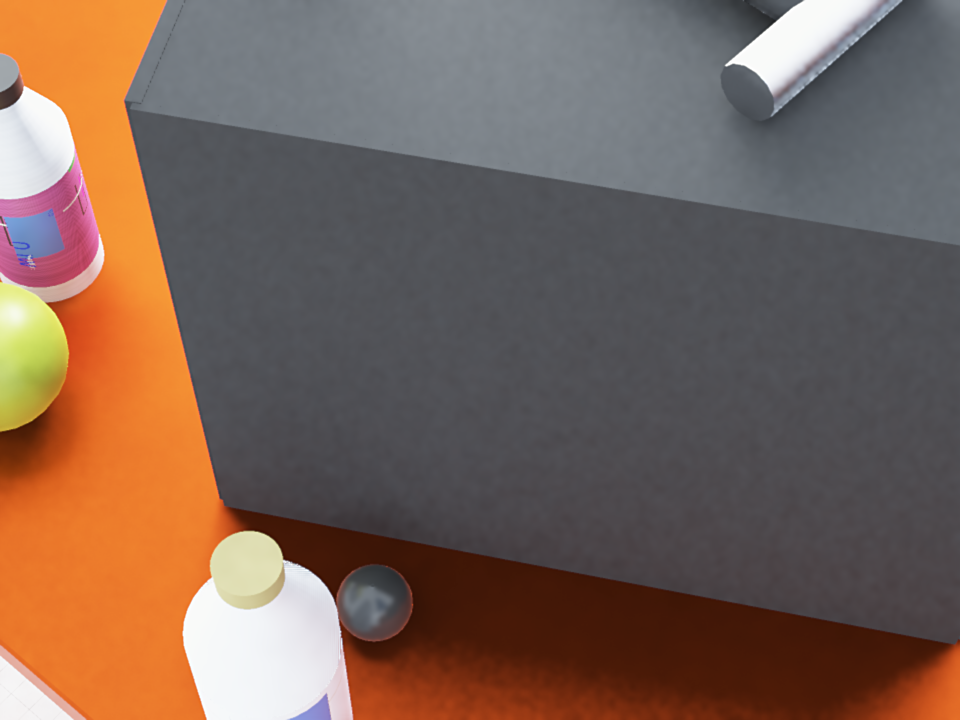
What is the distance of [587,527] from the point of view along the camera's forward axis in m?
0.92

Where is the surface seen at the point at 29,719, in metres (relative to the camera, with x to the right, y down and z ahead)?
(-0.419, 0.334, 1.655)

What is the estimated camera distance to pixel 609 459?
85.7 cm

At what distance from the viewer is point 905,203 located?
687 mm

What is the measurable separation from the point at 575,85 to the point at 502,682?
34.6 centimetres

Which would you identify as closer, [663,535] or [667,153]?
[667,153]

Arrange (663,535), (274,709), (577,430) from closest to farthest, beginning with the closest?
(274,709), (577,430), (663,535)

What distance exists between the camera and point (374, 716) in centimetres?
91.4

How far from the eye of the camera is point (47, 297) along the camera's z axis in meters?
1.06

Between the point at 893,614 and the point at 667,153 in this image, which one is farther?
the point at 893,614

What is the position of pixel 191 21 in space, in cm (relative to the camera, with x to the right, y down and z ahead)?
(-12.0, -14.1, 74.1)

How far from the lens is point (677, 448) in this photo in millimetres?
836

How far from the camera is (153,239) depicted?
1.09 meters

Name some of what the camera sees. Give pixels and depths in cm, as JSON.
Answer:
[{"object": "bottle", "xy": [265, 638], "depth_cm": 75.4}]

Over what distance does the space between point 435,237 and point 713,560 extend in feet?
0.89

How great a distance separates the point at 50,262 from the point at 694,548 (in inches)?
16.04

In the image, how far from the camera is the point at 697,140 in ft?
2.31

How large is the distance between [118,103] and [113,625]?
0.37 meters
